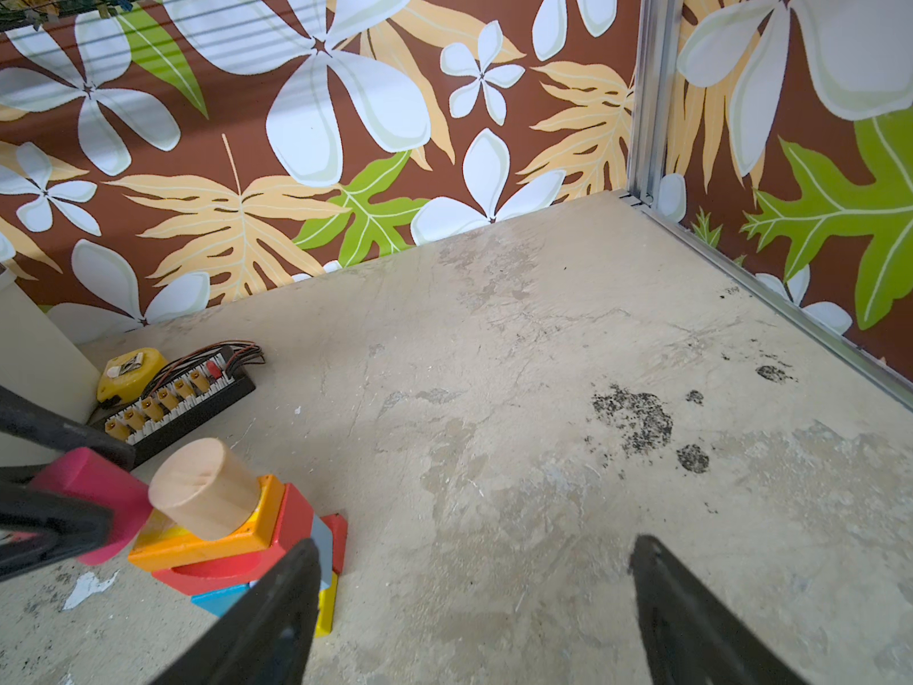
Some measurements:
Q1. Select the object closer to the gripper's fingertips: the tan cylinder at <206, 491> or the pink cylinder at <81, 476>.
A1. tan cylinder

Q2. Are the parallel jaws to the left of the orange block at <164, 548>?
A2. No.

